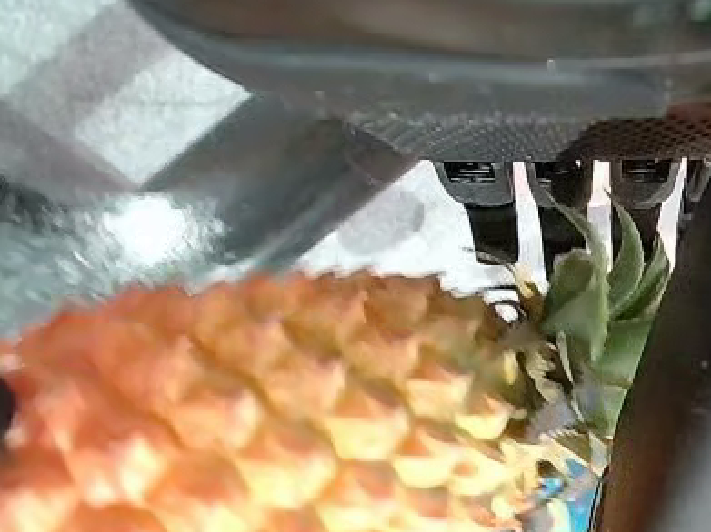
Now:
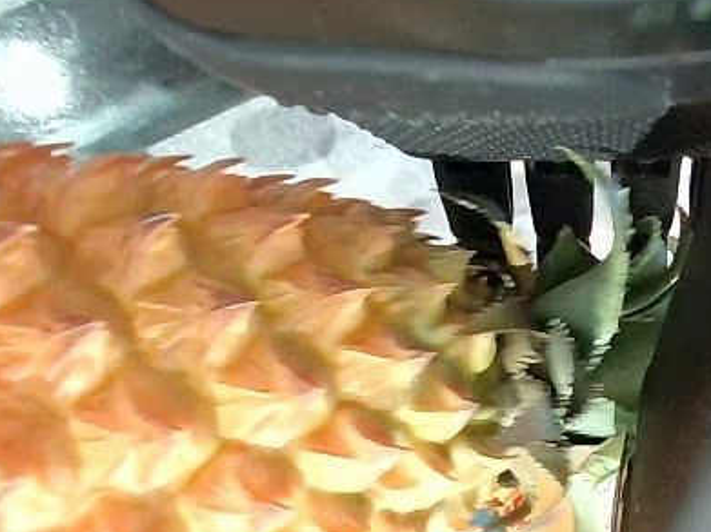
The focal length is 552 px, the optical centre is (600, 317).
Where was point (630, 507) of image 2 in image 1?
on the gripper
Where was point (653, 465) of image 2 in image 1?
on the gripper
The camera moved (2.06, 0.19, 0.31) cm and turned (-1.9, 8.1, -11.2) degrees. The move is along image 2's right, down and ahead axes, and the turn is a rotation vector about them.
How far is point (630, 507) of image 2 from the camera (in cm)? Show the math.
Same point in image 1: it moves with the camera, so can't triangulate
Depth ≈ 8.2 cm
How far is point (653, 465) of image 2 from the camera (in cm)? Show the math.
Same point in image 1: it moves with the camera, so can't triangulate
Depth ≈ 7.2 cm
